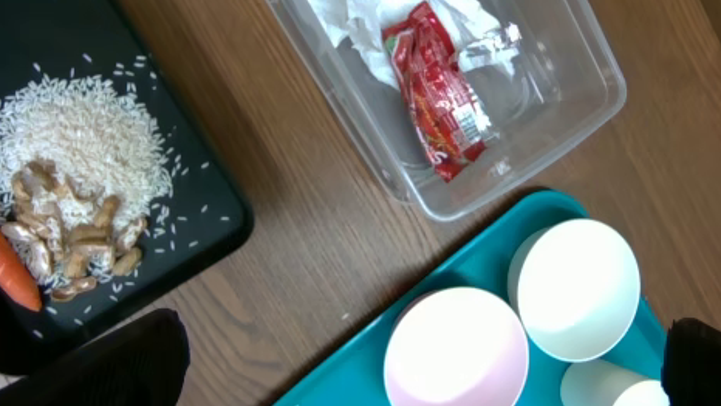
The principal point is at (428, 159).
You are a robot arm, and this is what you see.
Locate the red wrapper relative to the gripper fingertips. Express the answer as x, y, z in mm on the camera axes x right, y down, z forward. [18, -71, 313]
